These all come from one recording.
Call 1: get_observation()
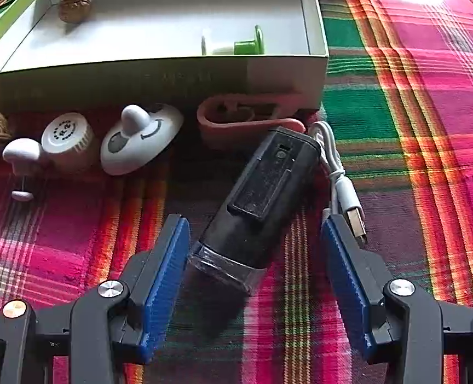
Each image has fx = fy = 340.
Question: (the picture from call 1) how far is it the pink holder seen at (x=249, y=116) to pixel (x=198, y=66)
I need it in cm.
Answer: ~3.3 centimeters.

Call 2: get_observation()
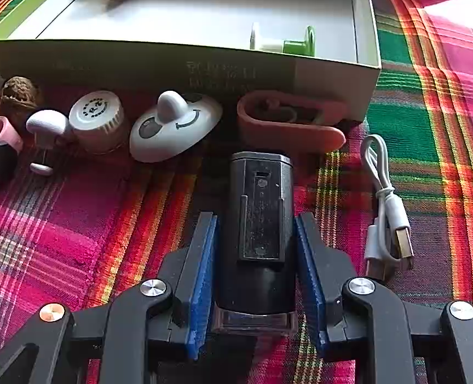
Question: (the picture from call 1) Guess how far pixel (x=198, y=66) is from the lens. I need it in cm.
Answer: ~14.4 centimeters.

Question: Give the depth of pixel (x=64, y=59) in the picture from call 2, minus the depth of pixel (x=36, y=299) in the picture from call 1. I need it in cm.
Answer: 3.3 centimeters.

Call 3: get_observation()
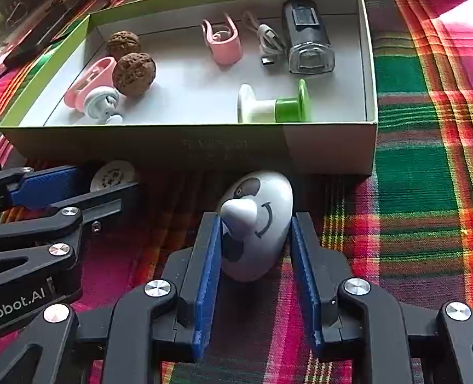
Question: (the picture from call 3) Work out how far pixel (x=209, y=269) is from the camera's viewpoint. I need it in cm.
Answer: ~9.3 centimeters.

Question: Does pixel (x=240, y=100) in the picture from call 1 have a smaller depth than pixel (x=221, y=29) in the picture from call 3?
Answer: Yes.

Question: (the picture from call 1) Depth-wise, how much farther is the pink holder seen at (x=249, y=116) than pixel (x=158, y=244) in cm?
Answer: ~4.8 centimeters.

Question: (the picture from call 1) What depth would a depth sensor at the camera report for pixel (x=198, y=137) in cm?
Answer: ~16.4 centimeters.

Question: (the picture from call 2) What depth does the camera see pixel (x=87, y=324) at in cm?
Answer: ~7.4 centimeters.

